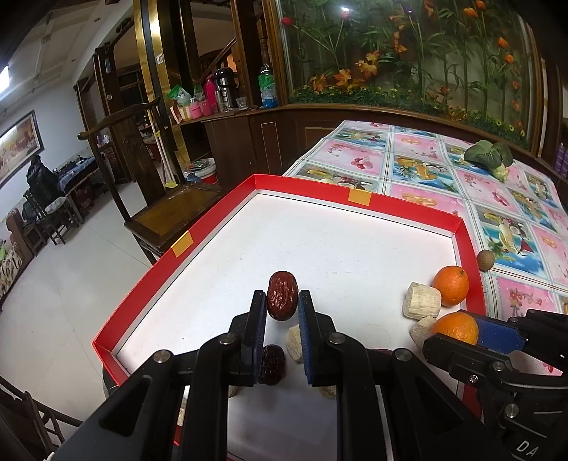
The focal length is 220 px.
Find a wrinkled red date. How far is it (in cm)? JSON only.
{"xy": [283, 287], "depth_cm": 11.7}
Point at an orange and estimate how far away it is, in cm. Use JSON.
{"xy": [450, 281], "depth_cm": 12.6}
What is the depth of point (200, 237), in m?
0.21
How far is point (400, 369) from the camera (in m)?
0.06
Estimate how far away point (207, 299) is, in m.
0.17
